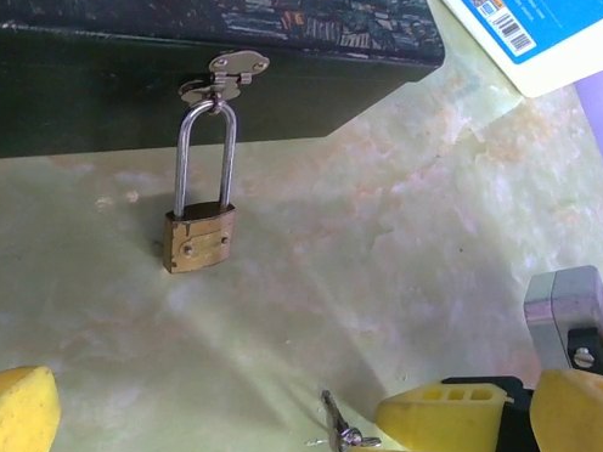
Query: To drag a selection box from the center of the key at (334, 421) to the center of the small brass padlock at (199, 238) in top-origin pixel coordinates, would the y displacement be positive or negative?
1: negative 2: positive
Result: 1
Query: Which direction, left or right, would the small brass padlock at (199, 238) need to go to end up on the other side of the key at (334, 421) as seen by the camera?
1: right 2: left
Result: 1
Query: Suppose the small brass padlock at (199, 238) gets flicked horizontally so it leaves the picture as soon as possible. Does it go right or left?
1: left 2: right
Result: 1
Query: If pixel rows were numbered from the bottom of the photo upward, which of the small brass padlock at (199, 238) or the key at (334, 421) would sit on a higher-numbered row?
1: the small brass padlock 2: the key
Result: 1
